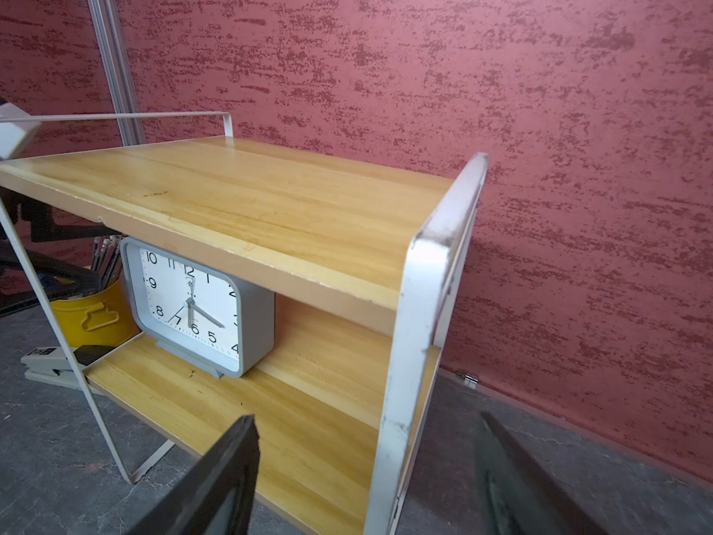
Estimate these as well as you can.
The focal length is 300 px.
Question: In terms of distance to the camera, which is greater: the yellow pen cup at (91, 315) or pixel (513, 117)?
[A] the yellow pen cup at (91, 315)
[B] pixel (513, 117)
Answer: A

Question: Okay, how far behind pixel (195, 207) does pixel (34, 69) sit?
[A] 376 mm
[B] 210 mm
Answer: A

Question: From pixel (676, 401), how far is the yellow pen cup at (91, 315)?
[A] 394 mm
[B] 835 mm
[C] 186 mm
[D] 1771 mm
Answer: B

Question: Give an estimate of the distance between pixel (559, 272) and pixel (513, 117).
[A] 202 mm
[B] 336 mm
Answer: A

